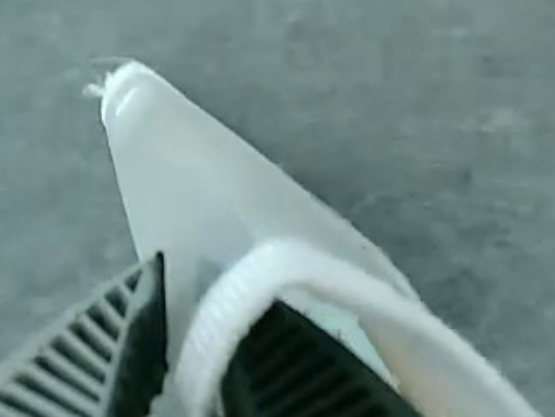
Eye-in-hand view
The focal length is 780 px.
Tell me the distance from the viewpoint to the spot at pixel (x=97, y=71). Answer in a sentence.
The spot at pixel (x=97, y=71) appears at a camera distance of 12.5 inches.
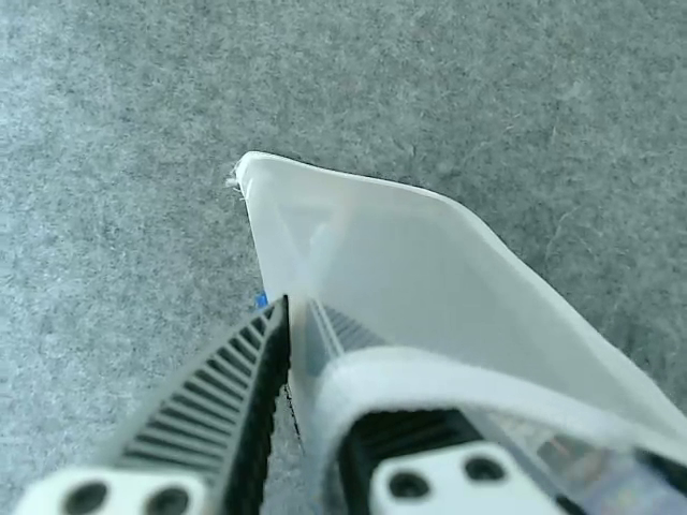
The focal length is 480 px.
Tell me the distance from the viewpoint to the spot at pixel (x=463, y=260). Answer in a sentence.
The spot at pixel (x=463, y=260) appears at a camera distance of 11.1 inches.
